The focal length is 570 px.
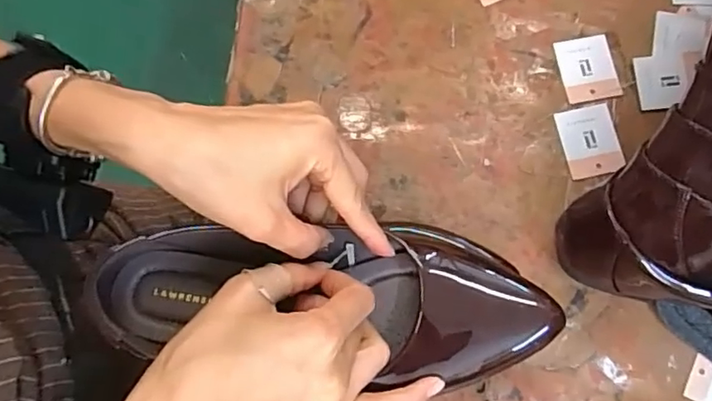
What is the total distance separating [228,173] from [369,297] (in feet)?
0.313

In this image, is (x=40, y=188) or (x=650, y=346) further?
(x=650, y=346)

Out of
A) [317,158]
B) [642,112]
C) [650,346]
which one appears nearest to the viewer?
[317,158]

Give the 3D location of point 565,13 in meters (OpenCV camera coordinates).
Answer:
(0.156, -0.139, 0.408)

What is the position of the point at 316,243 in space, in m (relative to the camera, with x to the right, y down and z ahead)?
(-0.021, 0.023, 0.310)

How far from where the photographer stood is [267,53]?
417mm

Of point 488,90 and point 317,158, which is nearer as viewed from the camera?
point 317,158

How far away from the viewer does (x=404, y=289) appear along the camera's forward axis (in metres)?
0.339

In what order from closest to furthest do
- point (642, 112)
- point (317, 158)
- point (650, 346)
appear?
point (317, 158) < point (650, 346) < point (642, 112)

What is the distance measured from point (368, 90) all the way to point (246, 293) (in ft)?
0.618

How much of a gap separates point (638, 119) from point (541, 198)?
0.306 ft

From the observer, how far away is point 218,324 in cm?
27.4

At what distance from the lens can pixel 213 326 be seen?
0.895ft

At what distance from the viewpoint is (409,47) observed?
0.414m

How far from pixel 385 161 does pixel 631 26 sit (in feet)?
0.684

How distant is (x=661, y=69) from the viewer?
387 mm

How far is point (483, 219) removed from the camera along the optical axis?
38.1 centimetres

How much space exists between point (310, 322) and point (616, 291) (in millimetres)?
191

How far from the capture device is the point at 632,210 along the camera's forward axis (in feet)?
1.002

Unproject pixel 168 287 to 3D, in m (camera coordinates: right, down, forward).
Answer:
(-0.109, 0.051, 0.345)

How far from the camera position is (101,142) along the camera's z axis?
27.7cm

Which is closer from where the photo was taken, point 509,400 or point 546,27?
point 509,400

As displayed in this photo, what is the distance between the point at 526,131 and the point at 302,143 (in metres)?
0.188
